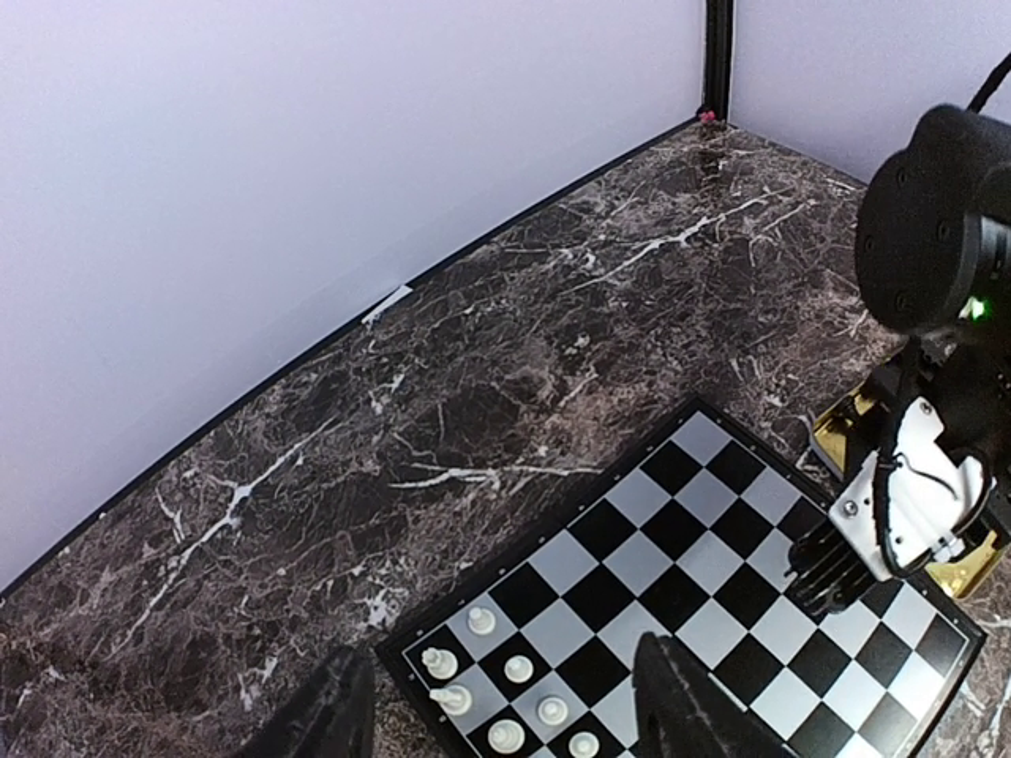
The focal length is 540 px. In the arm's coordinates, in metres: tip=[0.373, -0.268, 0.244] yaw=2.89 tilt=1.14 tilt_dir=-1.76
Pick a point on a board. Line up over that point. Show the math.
Board: at (672, 548)
Spot straight below the gripper: (558, 732)
Offset right in the image: about 0.075 m
Offset up in the image: about 0.104 m
Image right, in the arm's axes = (cos(yaw), sin(yaw)) = (cos(2.89), sin(2.89)) = (-0.969, 0.249)
Image up, in the arm's axes = (-sin(yaw), cos(yaw)) = (-0.249, -0.969)
Move = offset right * image right + offset up * image up = 0.075 * (-0.969, 0.249) + 0.104 * (-0.249, -0.969) = (-0.099, -0.082) m
New position = tip + move = (0.373, -0.268) + (-0.099, -0.082) = (0.274, -0.350) m
Length of the move = sqrt((-0.099)^2 + (-0.082)^2) = 0.129 m
Lined up before the move (within 0.02 m)? 0.129 >= 0.02, so no
